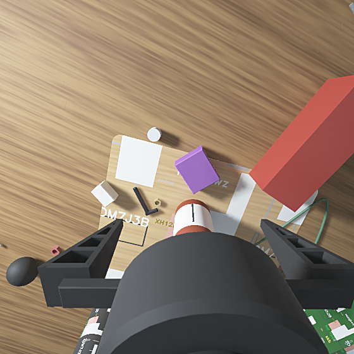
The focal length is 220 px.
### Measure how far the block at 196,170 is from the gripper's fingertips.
approx. 11.6 centimetres

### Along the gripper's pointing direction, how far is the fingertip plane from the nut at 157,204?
approx. 13.7 centimetres

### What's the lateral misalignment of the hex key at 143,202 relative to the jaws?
6.0 centimetres left

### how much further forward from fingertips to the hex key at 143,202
approx. 13.5 centimetres

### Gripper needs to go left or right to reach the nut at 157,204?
left

